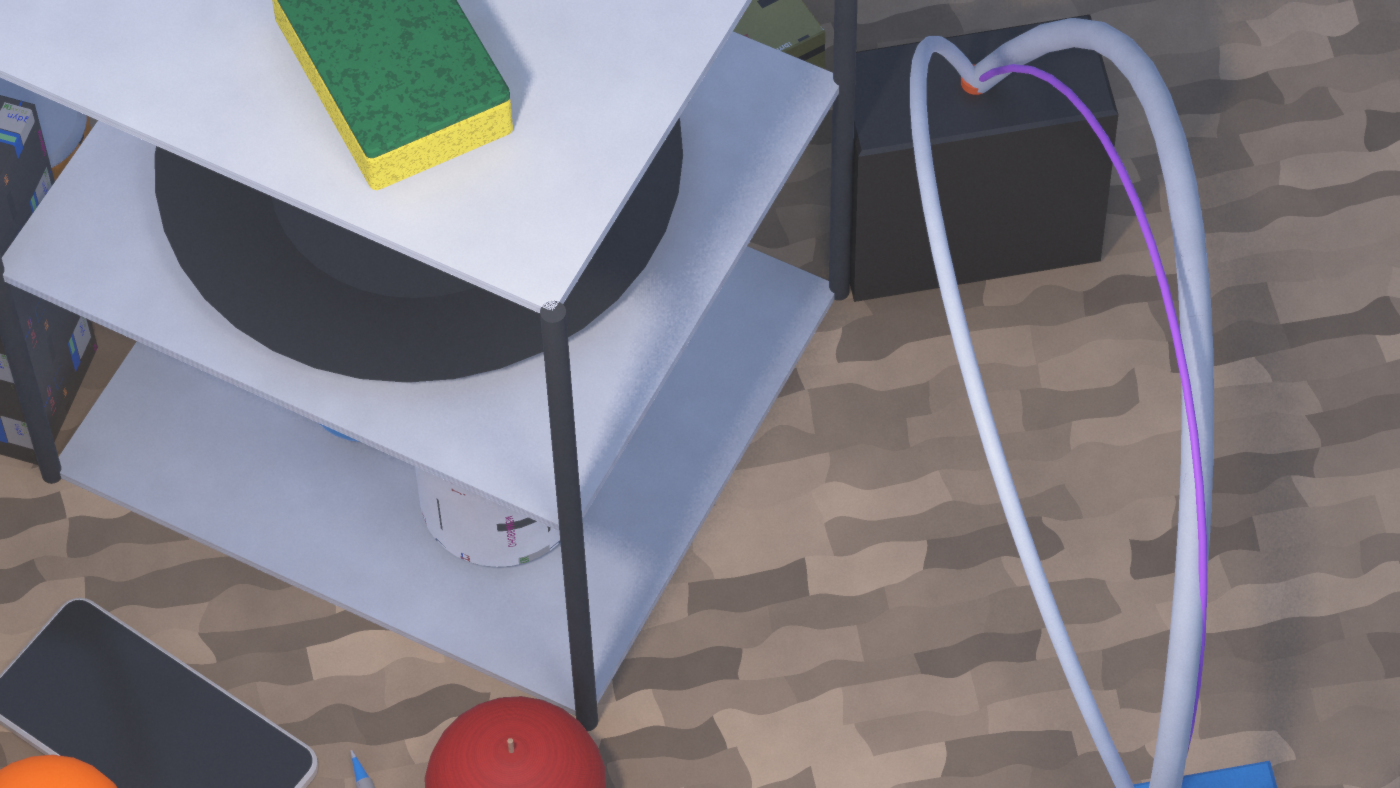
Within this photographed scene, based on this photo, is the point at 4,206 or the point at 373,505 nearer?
the point at 4,206

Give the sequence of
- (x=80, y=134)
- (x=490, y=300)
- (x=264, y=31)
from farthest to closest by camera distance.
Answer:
(x=80, y=134), (x=490, y=300), (x=264, y=31)

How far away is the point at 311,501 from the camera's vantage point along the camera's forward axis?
6.967ft

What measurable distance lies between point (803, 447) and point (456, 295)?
251mm

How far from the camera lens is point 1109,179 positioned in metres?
2.126

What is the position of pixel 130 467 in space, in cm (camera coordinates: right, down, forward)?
(-27.9, 3.6, 213.5)

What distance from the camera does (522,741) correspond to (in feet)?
6.486

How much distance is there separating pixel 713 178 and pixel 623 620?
0.756 feet

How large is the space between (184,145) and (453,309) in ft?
0.666

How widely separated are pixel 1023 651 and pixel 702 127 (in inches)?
11.76

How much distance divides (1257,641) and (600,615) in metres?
0.315

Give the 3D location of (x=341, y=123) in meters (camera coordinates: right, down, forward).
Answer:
(-0.146, -0.110, 1.776)

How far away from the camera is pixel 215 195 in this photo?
1.983 metres

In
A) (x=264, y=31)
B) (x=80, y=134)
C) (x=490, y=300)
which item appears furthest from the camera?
(x=80, y=134)

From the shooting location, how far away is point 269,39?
1817mm

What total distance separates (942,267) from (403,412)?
0.257 meters

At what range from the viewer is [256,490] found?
2127mm

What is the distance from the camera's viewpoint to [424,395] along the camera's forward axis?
1.941 metres

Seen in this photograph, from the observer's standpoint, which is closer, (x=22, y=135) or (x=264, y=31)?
(x=264, y=31)

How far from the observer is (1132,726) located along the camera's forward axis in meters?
2.062

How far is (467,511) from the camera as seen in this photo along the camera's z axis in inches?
80.85

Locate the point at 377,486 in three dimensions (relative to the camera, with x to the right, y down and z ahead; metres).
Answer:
(-0.157, 0.045, 2.127)
